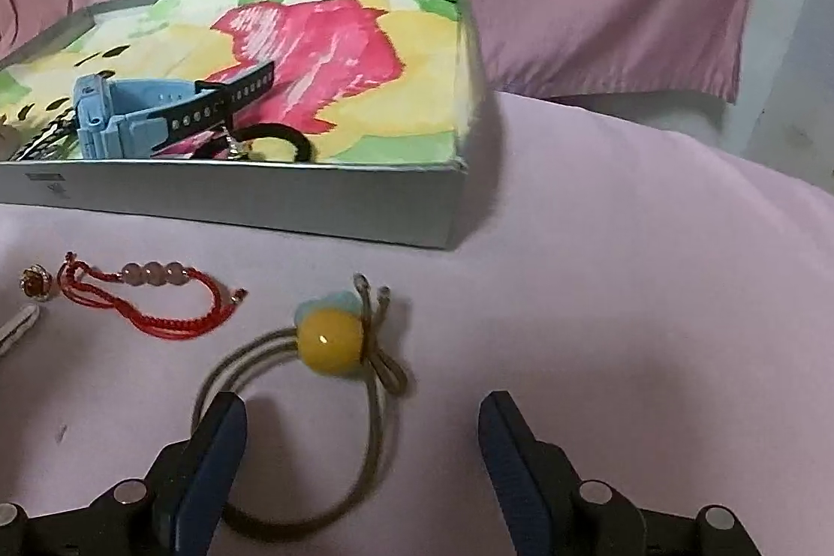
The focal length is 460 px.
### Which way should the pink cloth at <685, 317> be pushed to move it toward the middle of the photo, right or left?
left

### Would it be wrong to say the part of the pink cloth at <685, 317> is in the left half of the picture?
yes

